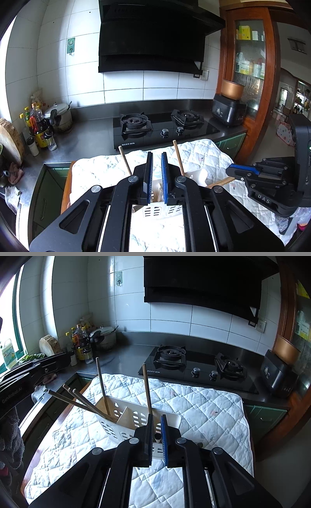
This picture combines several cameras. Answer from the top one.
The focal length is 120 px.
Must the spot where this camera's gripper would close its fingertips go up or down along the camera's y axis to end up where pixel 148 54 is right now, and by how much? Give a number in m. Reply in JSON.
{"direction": "up", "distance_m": 0.565}

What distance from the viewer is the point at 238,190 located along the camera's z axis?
0.349 metres

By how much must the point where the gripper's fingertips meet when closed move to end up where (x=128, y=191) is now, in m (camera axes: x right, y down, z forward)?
(-0.018, 0.008, -0.062)

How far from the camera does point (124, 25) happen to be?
612mm

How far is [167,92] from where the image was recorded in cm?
107.4

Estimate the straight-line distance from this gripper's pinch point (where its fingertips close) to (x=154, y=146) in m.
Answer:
0.527

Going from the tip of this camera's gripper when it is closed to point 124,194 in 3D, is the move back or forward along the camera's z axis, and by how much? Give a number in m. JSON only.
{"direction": "back", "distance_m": 0.067}

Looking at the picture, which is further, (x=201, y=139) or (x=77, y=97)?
(x=77, y=97)

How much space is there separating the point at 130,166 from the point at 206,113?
97.4 centimetres

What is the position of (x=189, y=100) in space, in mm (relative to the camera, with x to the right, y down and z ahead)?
(321, -249, 1158)

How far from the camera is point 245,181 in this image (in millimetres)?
129

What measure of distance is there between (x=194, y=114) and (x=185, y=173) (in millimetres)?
748

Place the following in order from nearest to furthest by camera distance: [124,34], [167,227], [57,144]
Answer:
[167,227]
[57,144]
[124,34]

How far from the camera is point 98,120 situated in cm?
89.6

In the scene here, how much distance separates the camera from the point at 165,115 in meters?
1.039

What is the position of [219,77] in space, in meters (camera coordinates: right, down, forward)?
(0.711, -0.541, 1.155)

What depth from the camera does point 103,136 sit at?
2.332 ft

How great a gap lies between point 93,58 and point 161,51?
53.0 cm

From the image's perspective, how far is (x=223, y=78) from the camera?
1.113m

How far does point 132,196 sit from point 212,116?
3.844 feet

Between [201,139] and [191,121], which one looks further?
[191,121]

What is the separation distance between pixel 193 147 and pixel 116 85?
745 millimetres

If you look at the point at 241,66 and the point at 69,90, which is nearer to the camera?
the point at 69,90

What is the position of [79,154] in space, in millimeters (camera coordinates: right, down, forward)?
(-417, 158, 529)

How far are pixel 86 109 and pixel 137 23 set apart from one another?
30.98 inches

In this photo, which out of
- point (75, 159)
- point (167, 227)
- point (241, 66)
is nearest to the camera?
point (167, 227)

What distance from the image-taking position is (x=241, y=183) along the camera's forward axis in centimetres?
37.4
